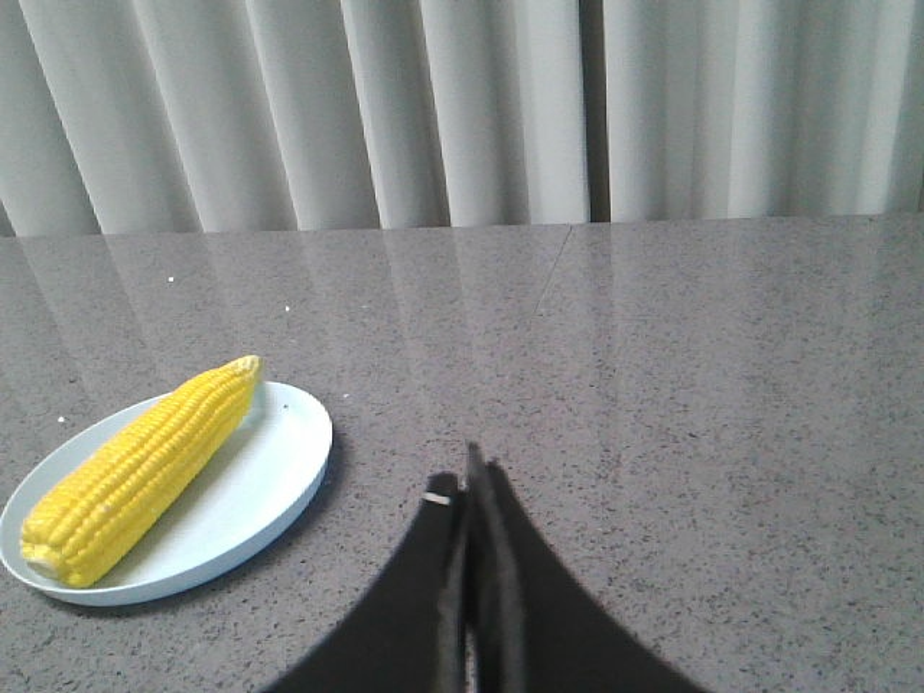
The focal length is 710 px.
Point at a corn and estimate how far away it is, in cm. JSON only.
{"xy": [94, 516], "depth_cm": 35.9}
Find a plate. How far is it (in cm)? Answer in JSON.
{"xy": [264, 475], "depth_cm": 42.6}
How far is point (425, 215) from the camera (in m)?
0.84
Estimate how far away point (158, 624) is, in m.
0.34
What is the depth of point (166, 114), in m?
0.86
